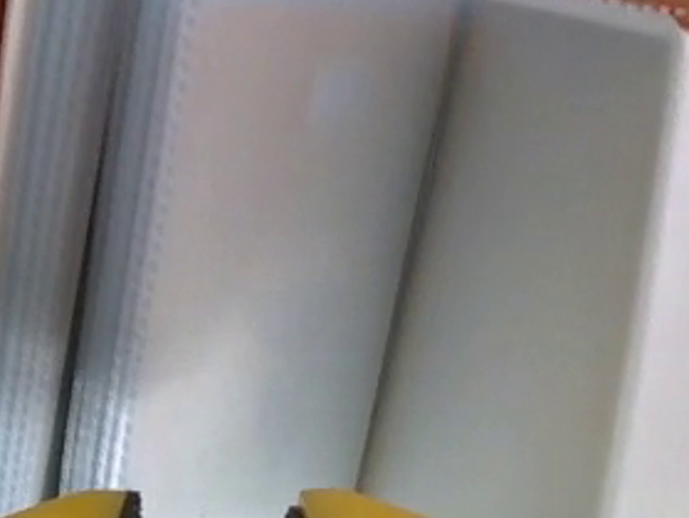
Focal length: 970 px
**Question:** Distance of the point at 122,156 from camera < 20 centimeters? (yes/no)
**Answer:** yes

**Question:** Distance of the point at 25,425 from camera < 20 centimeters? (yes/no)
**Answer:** yes

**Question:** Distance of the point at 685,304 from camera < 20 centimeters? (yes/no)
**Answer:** yes

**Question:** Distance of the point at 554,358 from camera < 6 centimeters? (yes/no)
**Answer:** no

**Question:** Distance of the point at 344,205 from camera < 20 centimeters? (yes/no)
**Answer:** yes

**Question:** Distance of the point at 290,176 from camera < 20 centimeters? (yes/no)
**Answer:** yes

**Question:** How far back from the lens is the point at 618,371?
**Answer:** 12.6 centimeters

